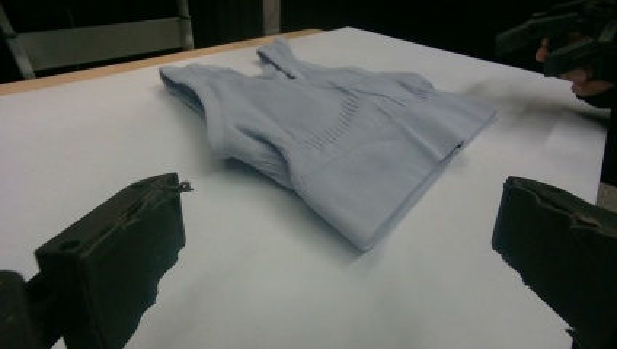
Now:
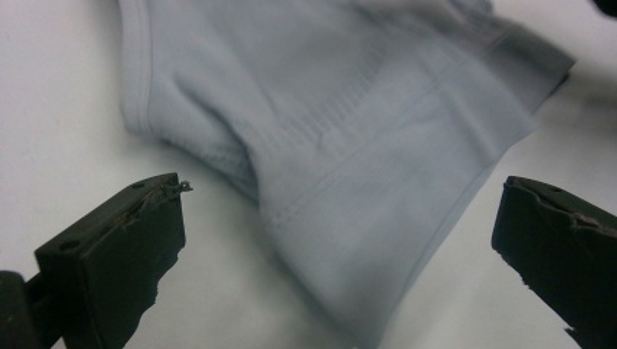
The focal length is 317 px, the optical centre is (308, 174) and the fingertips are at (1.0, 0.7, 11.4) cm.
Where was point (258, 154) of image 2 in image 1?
[287, 150]
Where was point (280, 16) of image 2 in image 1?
[290, 95]
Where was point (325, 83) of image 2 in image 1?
[321, 123]
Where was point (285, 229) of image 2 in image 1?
[306, 184]
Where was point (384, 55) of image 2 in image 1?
[356, 108]
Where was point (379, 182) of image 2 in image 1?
[361, 168]
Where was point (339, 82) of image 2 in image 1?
[330, 122]
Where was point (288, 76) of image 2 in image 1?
[299, 121]
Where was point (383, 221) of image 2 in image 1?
[367, 188]
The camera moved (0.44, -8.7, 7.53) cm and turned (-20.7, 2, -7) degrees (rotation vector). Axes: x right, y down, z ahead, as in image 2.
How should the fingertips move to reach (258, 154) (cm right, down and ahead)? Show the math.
Same point in image 1: (287, 150)
Lens distortion: small
Without the rotation = (287, 150) rotated by (20.7, -2, 7) degrees = (284, 22)
Parallax in y = 22 - 154 = -132 px
Pixels from centre = 22 - 174 = -152 px
Depth = (focal length * move down - pixels from centre * move ahead) / parallax = (317 * (-8.7) - (-152) * 7.53) / (-132) = (-2757.9 - (-1144.56)) / (-132) = -1613.34 / (-132) = 12.2 cm
Right of the camera = (x - centre x) * depth / focal length = (258 - 308) * 12.2 / 317 = -1.9 cm
Down from the camera = (y - centre y) * depth / focal length = (154 - 174) * 12.2 / 317 = -0.8 cm
Offset = (right, down, depth) - fingertips = (-1.9, -0.8, 12.2) - (1.0, 0.7, 11.4) = (-2.9, -1.5, 0.8) cm
Between the fingers? maybe
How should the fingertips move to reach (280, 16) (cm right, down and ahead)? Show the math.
Same point in image 1: (290, 95)
Lens distortion: small
Without the rotation = (290, 95) rotated by (20.7, -2, 7) degrees = (294, -48)
Parallax in y = -48 - 16 = -64 px
Pixels from centre = -48 - 174 = -222 px
Depth = (focal length * move down - pixels from centre * move ahead) / parallax = (317 * (-8.7) - (-222) * 7.53) / (-64) = (-2757.9 - (-1671.66)) / (-64) = -1086.24 / (-64) = 17.0 cm
Right of the camera = (x - centre x) * depth / focal length = (280 - 308) * 17.0 / 317 = -1.5 cm
Down from the camera = (y - centre y) * depth / focal length = (16 - 174) * 17.0 / 317 = -8.5 cm
Offset = (right, down, depth) - fingertips = (-1.5, -8.5, 17.0) - (1.0, 0.7, 11.4) = (-2.5, -9.2, 5.6) cm
Between the fingers? no
